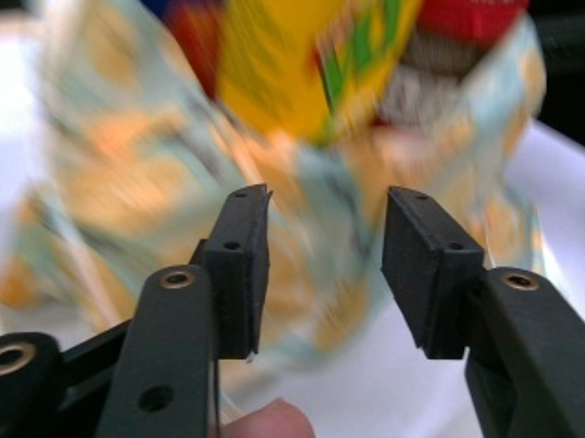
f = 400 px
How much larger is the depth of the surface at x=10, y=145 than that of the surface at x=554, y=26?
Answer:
About 4.4cm.
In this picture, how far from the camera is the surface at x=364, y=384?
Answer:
About 17.8cm.
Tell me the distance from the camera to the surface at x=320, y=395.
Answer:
About 17.2cm.
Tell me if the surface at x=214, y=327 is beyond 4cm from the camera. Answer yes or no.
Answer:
Yes.
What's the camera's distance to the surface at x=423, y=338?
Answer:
About 8.6cm.
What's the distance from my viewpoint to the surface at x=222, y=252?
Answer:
About 7.3cm.
